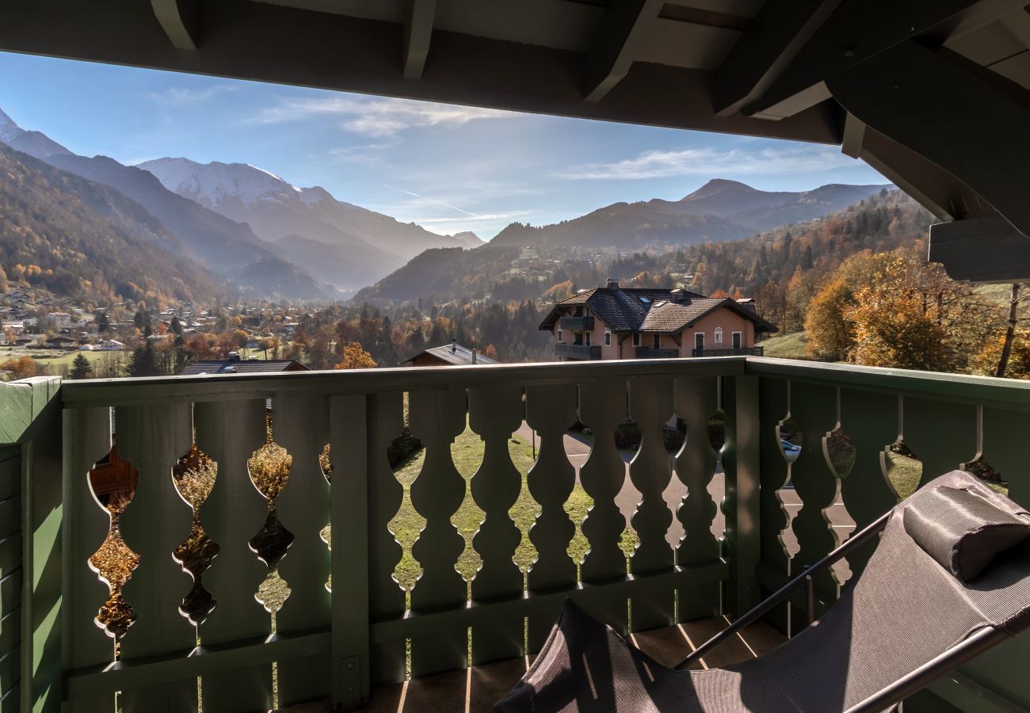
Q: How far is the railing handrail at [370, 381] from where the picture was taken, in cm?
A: 232.2 cm.
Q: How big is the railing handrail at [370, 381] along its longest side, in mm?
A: 2500 mm.
